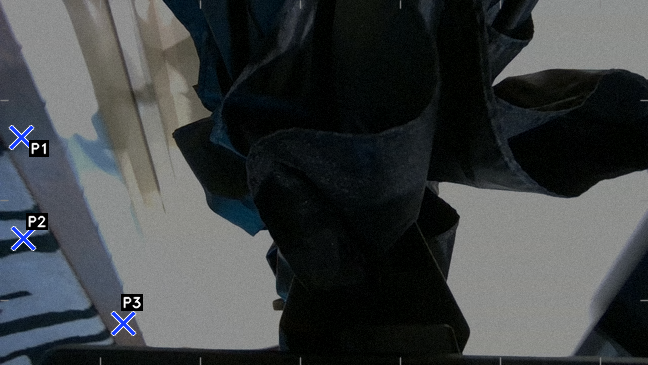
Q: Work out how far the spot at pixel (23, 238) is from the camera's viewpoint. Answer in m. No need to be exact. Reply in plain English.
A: 0.57 m, roughly.
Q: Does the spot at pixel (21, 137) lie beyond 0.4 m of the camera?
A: Yep
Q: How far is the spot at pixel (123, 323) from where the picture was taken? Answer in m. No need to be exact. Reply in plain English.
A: Approximately 0.73 m.
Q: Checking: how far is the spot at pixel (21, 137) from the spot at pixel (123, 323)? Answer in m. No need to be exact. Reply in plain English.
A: Roughly 0.45 m.
